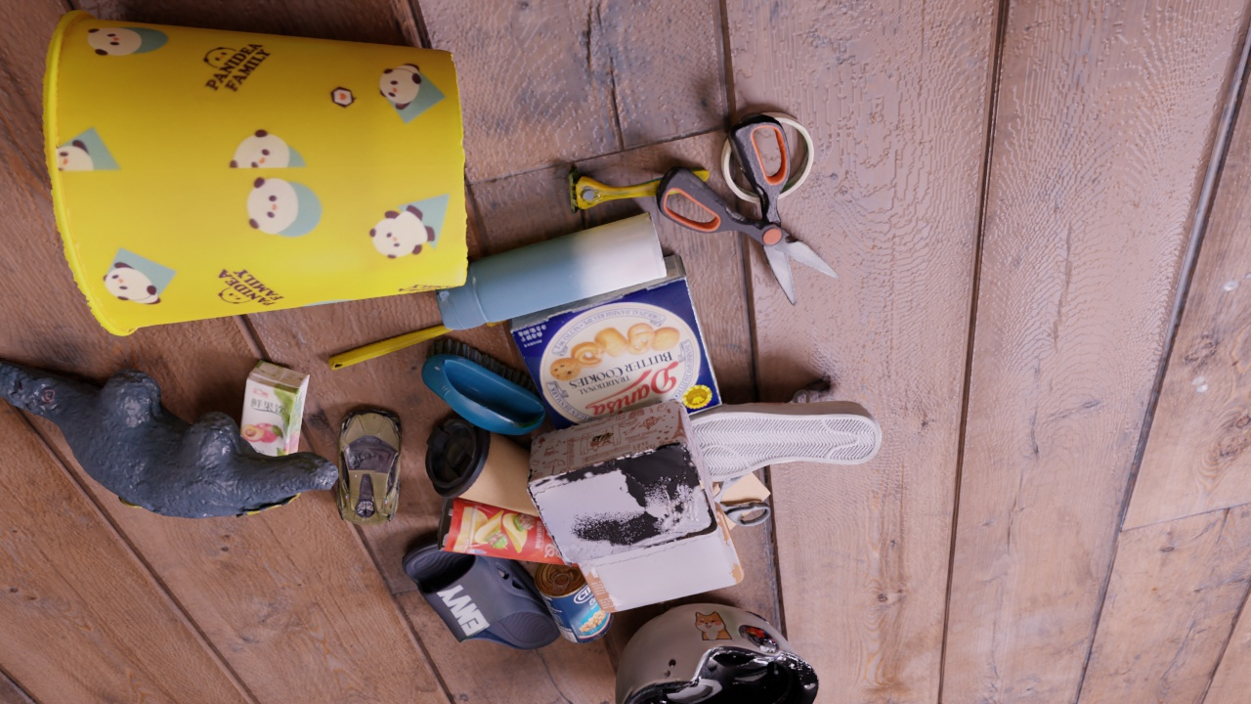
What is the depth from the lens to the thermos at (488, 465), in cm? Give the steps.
Edges: (436, 424), (538, 515)
Real size across the view: about 15.1 cm
Size in pixels = sqrt((538 - 436)^2 + (515 - 424)^2) = 137 px
Focal length: about 900 px
Distance = focal length * real size / size in pixels = 900 * 15.1 / 137 = 99.2 cm
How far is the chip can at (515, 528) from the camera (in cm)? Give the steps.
Edges: (438, 546), (575, 563)
Real size across the view: about 16.2 cm
Size in pixels = sqrt((575 - 438)^2 + (563 - 546)^2) = 138 px
Distance = focal length * real size / size in pixels = 900 * 16.2 / 138 = 105.7 cm
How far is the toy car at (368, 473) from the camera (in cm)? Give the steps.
Edges: (373, 407), (365, 525)
Real size across the view: about 13.0 cm
Size in pixels = sqrt((373 - 365)^2 + (525 - 407)^2) = 118 px
Distance = focal length * real size / size in pixels = 900 * 13.0 / 118 = 99.2 cm
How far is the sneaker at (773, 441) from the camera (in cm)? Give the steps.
Edges: (699, 447), (879, 424)
Real size across the view: about 20.4 cm
Size in pixels = sqrt((879 - 699)^2 + (447 - 424)^2) = 181 px
Distance = focal length * real size / size in pixels = 900 * 20.4 / 181 = 101.4 cm
